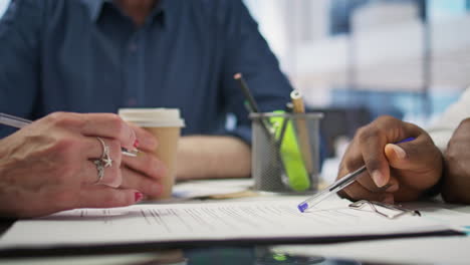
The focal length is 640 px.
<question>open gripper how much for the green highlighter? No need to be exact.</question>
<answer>3 centimeters wide.</answer>
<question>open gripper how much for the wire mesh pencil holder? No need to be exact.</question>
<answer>9 centimeters wide.</answer>
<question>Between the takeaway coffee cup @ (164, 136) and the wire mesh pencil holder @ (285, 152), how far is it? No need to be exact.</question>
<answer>Roughly 16 centimeters.</answer>
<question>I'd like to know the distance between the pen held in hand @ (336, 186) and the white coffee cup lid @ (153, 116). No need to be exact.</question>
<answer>Looks like 24 centimeters.</answer>
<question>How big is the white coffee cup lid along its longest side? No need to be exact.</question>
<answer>It measures roughly 8 centimeters.</answer>
